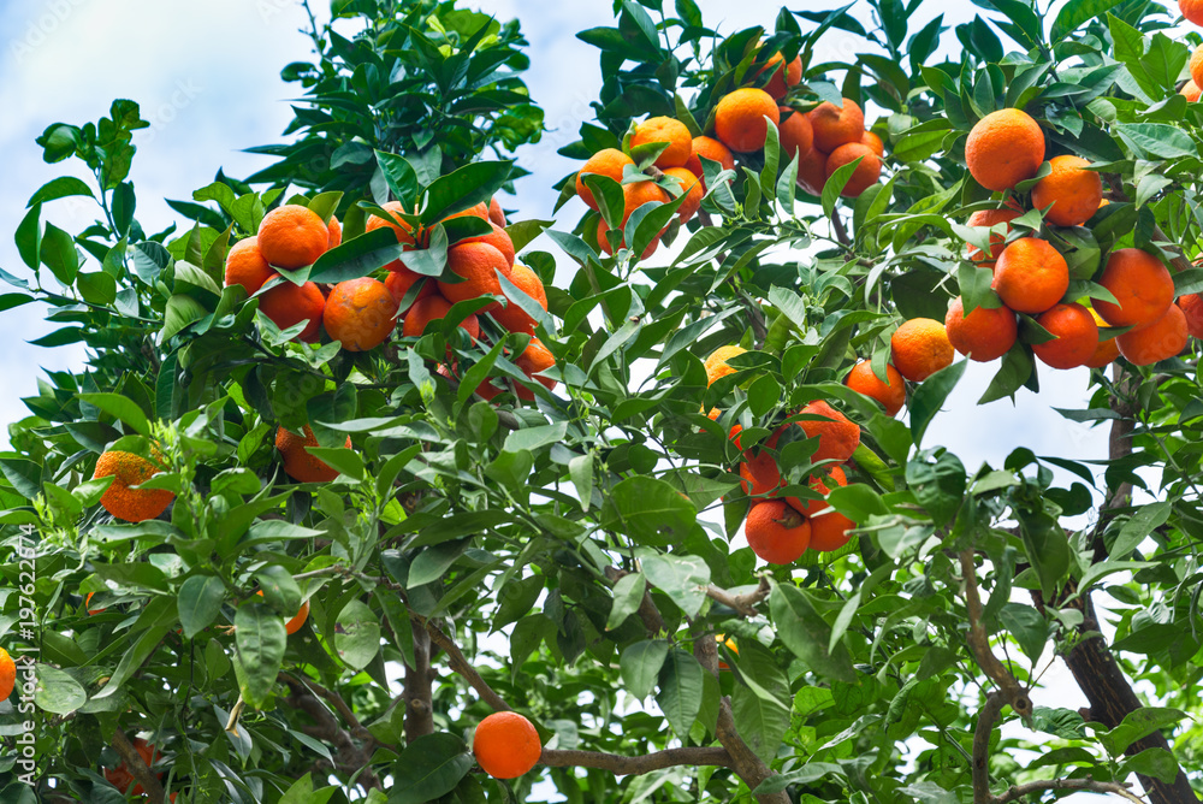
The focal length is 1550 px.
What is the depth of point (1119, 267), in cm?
135.2
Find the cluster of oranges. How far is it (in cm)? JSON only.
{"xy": [766, 480], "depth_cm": 135.5}
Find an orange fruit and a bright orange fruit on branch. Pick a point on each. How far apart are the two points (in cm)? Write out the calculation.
Orange fruit: at (824, 513), depth ≈ 130.6 cm
Bright orange fruit on branch: at (1005, 149), depth ≈ 133.9 cm
Difference in the image plane ≈ 35.0 cm
Depth difference = 133.9 − 130.6 = 3.3 cm
Distance = √(difference in the image plane² + depth difference²) = √(35.0² + 3.3²) = 35.2 cm
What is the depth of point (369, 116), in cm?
162.6
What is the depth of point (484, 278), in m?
1.356
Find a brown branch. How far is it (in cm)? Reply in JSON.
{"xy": [638, 761], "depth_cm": 140.0}
